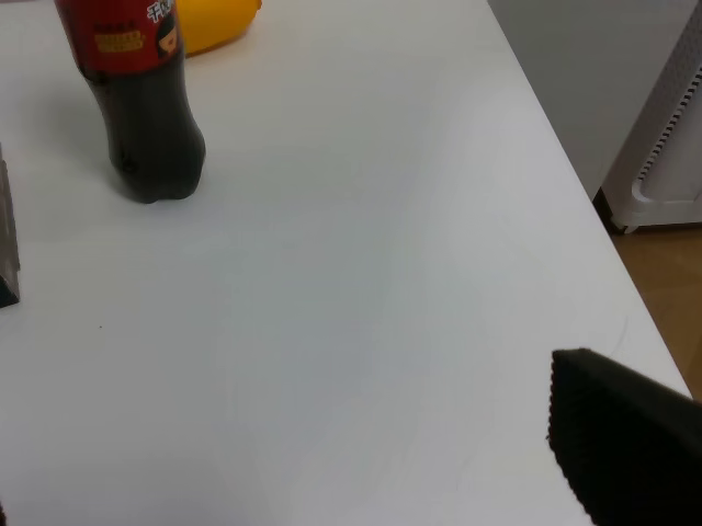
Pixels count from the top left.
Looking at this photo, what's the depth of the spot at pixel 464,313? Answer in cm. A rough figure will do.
It's about 37 cm away.
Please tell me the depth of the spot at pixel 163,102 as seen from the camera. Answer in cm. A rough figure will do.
Around 36 cm.
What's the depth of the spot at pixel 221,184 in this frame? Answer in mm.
Approximately 416 mm.
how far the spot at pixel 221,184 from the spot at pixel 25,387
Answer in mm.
Around 160 mm.
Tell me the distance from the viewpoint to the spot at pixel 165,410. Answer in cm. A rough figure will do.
Its depth is about 32 cm.
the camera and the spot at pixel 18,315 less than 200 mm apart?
No
